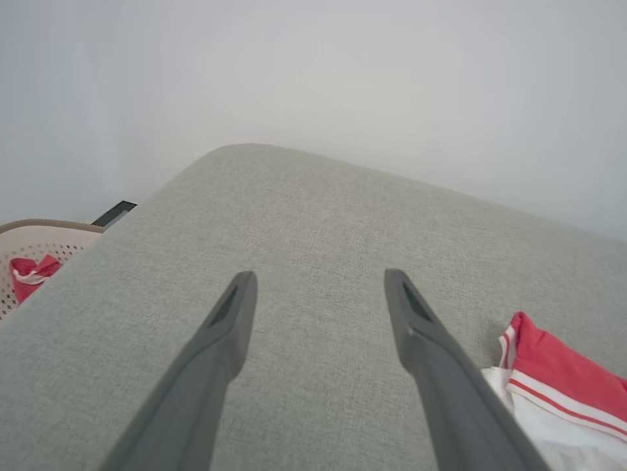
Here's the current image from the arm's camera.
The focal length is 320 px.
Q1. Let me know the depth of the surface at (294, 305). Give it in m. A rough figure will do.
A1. 0.26 m or so.

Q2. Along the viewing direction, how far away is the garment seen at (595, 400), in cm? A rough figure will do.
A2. Roughly 21 cm.

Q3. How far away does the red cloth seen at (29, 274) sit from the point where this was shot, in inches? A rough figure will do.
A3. Estimated at 22 in.

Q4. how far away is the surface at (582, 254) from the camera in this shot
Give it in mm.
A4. Estimated at 356 mm.

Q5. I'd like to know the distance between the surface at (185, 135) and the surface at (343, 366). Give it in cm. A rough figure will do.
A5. That's roughly 63 cm.

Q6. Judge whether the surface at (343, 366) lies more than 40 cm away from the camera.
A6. No

